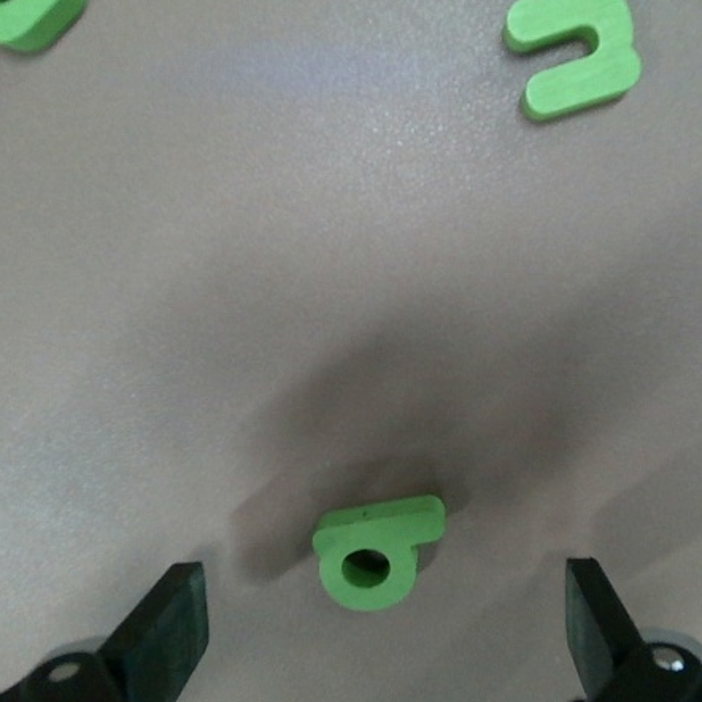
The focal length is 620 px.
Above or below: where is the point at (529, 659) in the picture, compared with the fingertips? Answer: below
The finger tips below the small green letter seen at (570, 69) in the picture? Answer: yes
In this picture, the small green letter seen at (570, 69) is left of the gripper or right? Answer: right
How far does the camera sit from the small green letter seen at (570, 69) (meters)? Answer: 0.125 m
